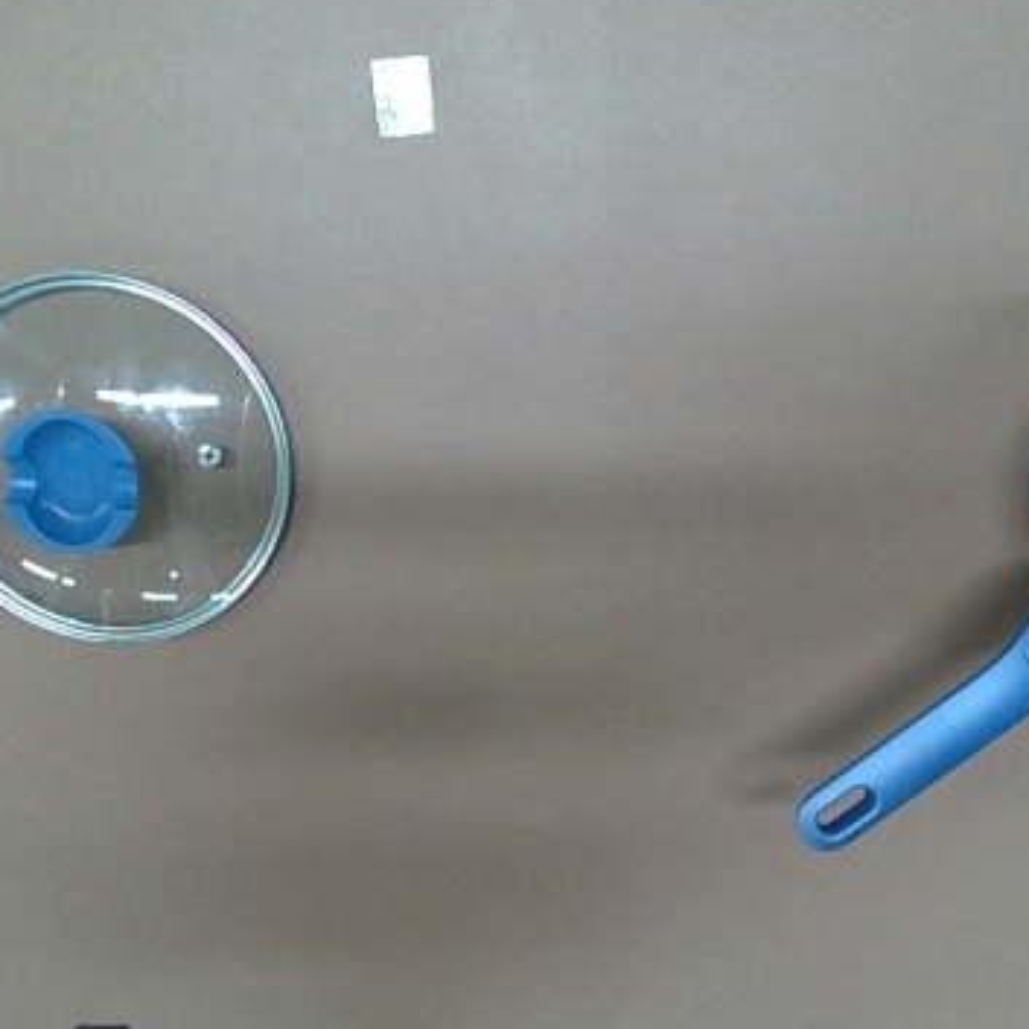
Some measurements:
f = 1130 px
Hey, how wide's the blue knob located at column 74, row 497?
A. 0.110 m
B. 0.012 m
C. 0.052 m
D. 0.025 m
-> C
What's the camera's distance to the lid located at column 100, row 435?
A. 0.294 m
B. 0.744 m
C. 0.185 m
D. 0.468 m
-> D
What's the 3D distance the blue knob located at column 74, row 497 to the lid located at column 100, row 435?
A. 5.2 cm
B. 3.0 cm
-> B
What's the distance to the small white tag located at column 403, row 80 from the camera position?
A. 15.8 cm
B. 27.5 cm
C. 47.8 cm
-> C
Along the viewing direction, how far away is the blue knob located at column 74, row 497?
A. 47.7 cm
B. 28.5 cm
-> A
